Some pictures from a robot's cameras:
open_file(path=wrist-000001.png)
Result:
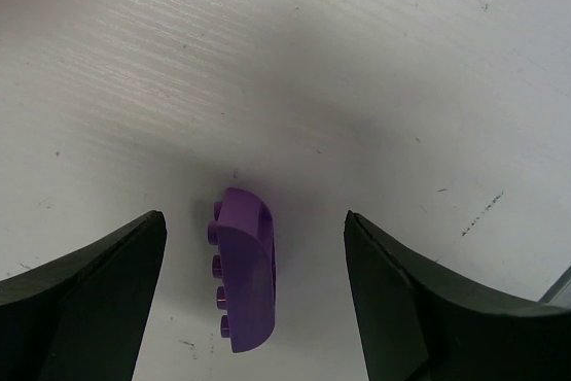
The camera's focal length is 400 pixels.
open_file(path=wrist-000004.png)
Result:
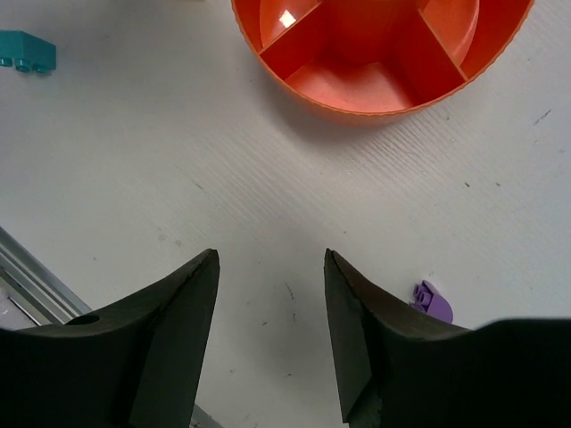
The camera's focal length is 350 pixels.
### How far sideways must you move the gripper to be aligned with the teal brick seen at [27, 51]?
Left: 189 mm

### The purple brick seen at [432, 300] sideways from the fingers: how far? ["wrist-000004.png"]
Right: 110 mm

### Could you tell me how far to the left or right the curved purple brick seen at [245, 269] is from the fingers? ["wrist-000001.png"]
Left: 3 mm

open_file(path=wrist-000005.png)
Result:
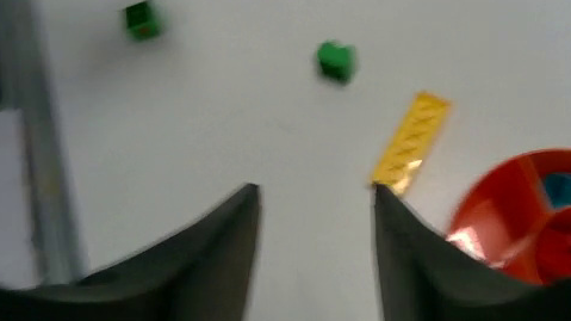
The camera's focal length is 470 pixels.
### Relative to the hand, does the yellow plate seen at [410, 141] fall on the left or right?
Right

